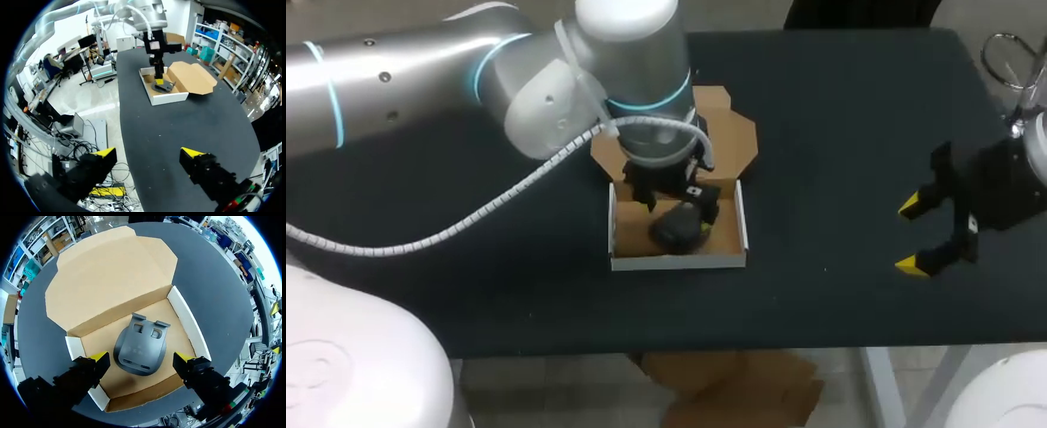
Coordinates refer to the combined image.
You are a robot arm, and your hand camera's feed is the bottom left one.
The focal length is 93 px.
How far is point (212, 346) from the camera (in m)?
0.151
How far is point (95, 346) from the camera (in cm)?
14.6
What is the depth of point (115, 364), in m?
0.140
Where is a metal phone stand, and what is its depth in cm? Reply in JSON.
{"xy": [141, 349], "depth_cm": 12.8}
